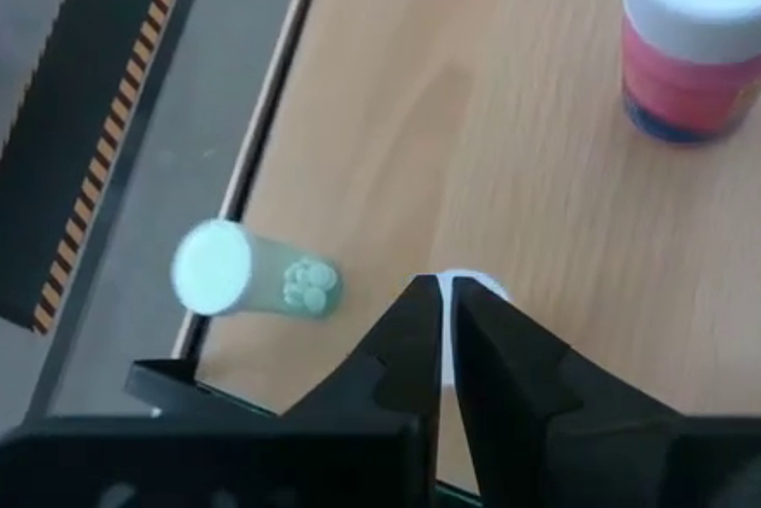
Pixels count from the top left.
* **the shelf distance from lens (cm):** 20
* **the teal bottle distance from lens (cm):** 16
* **true width of the teal bottle (cm):** 2
